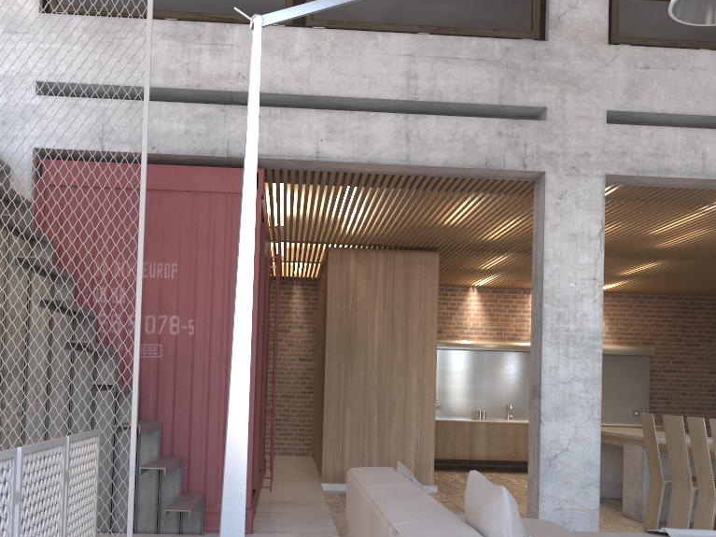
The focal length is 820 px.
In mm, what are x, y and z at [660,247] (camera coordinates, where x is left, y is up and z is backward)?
(-3849, 258, -10627)

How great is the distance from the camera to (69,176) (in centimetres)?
694

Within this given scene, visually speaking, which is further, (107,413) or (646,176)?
(646,176)

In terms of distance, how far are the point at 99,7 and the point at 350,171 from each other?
2524 millimetres

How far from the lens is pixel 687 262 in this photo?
11.8m

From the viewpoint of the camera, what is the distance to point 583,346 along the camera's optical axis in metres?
7.02

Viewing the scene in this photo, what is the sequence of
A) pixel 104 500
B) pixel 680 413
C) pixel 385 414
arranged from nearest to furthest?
pixel 104 500 → pixel 385 414 → pixel 680 413

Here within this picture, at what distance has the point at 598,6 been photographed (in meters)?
7.45

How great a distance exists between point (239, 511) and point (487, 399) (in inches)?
468

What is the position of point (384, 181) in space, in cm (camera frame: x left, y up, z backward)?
(-24, 79, -769)

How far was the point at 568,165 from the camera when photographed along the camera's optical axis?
7.23 m

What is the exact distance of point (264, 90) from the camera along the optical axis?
7.10 metres

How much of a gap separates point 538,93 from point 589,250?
1.42 meters

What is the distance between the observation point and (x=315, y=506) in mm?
8308

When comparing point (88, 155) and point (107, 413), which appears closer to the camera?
point (107, 413)

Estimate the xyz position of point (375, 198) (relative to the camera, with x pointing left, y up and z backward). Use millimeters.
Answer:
(-176, 693, -8375)

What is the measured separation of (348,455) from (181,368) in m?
4.28

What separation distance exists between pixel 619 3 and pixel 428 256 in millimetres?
4276

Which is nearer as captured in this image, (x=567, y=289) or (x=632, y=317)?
(x=567, y=289)

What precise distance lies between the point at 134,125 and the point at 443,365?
8672mm

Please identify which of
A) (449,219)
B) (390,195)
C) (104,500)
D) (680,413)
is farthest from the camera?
(680,413)

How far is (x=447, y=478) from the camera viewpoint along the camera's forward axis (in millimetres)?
12386

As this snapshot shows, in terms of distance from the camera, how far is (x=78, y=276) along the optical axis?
685cm
